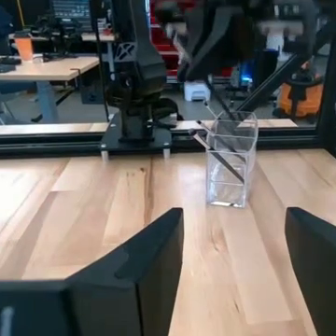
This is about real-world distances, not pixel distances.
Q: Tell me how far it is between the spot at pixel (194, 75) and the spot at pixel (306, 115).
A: approx 335.0 centimeters
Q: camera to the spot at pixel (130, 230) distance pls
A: Roughly 36.6 centimeters.
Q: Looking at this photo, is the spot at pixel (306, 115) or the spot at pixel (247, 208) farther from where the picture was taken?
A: the spot at pixel (306, 115)
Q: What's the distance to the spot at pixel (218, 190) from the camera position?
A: It's 41.5 centimeters away.
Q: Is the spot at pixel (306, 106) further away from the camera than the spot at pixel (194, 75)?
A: yes
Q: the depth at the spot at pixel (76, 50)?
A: Depth: 237.6 centimeters.
